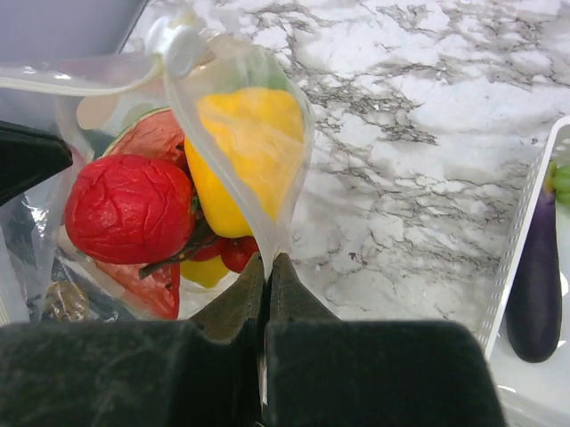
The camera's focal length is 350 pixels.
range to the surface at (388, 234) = 0.420 meters
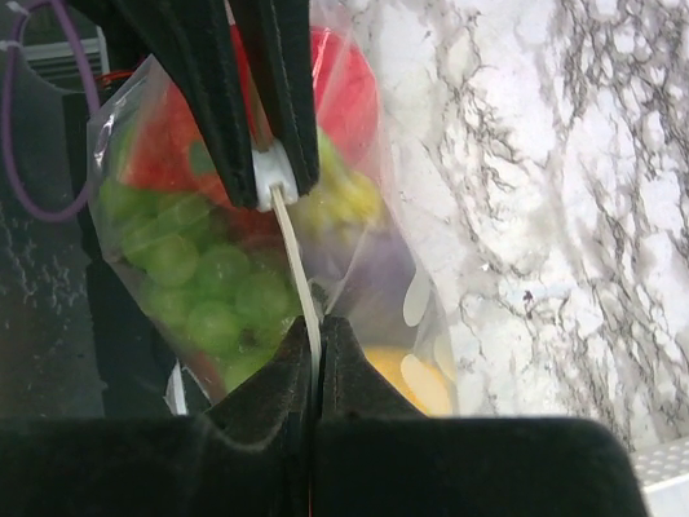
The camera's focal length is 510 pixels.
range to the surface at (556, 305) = 0.446 meters
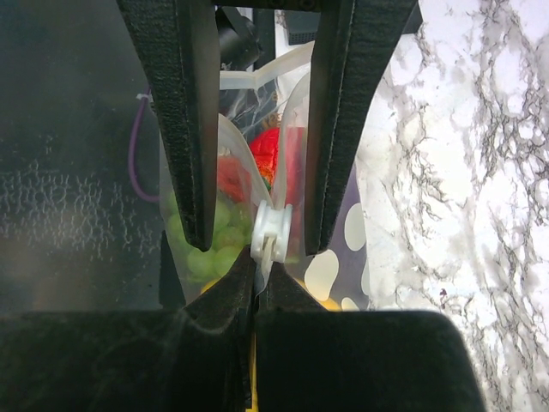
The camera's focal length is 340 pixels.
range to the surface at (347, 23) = 0.064 meters
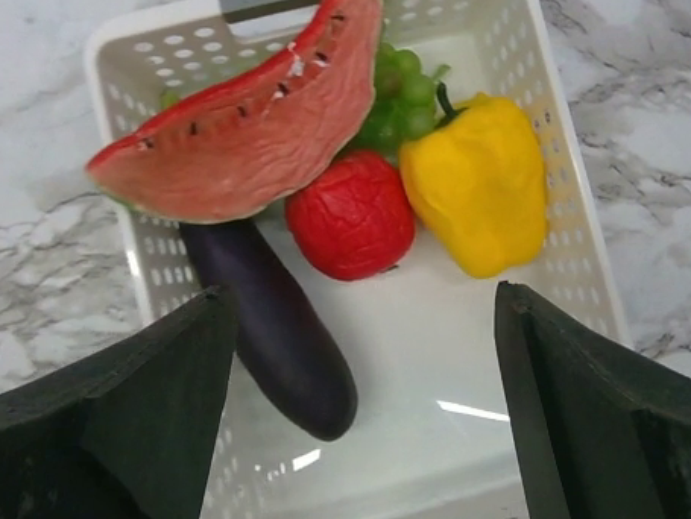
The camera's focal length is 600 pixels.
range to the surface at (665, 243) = 0.348 meters
